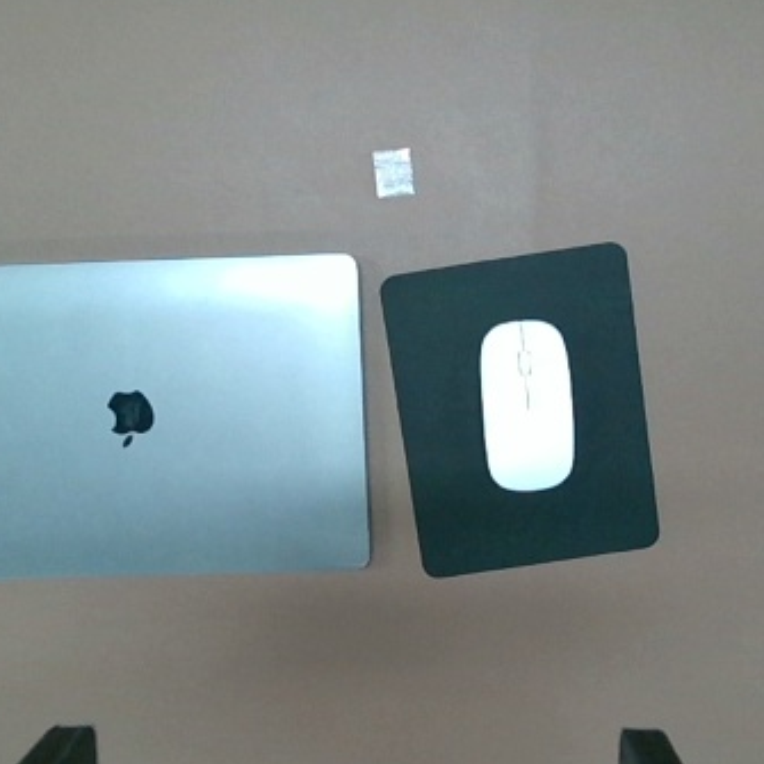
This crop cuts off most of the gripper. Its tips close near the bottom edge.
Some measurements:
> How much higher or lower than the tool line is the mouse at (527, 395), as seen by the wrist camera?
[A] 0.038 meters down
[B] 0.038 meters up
[B]
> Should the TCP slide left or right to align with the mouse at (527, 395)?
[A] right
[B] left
[A]
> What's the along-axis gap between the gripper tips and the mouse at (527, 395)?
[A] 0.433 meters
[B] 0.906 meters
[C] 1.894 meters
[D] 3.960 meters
[A]
